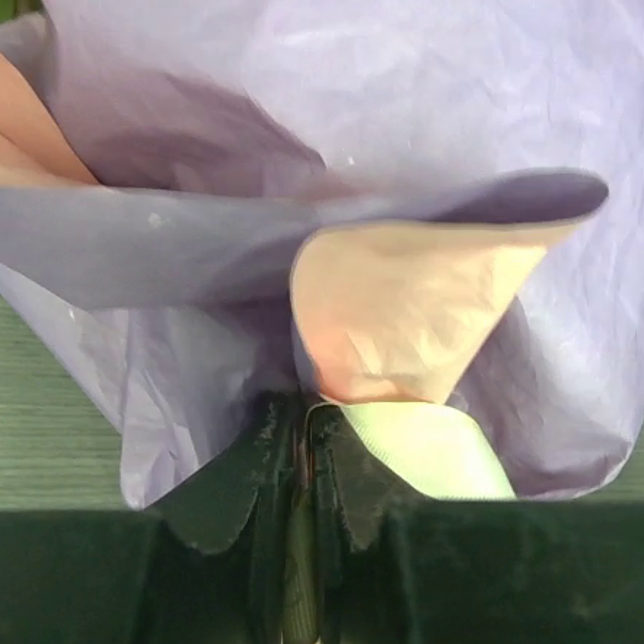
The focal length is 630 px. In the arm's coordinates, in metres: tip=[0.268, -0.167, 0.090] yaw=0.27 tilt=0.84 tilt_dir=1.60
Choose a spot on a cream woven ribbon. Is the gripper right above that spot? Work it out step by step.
Cream woven ribbon: pixel (405, 430)
Spot straight below the gripper: (246, 377)
Gap right in the picture ≈ 0.016 m
Gap up in the picture ≈ 0.001 m
Picture right, in the arm's axes = (cos(yaw), sin(yaw)) = (cos(0.27), sin(0.27)) = (0.964, 0.267)
Picture up, in the arm's axes = (-sin(yaw), cos(yaw)) = (-0.267, 0.964)
Move = gap right * picture right + gap up * picture up = 0.016 * (0.964, 0.267) + 0.001 * (-0.267, 0.964) = (0.015, 0.005) m
Target = tip + move = (0.268, -0.167) + (0.015, 0.005) = (0.283, -0.162) m
Distance to move = sqrt(0.015^2 + 0.005^2) = 0.016 m
Lined up (within 0.02 m)? 0.016 < 0.02, so yes
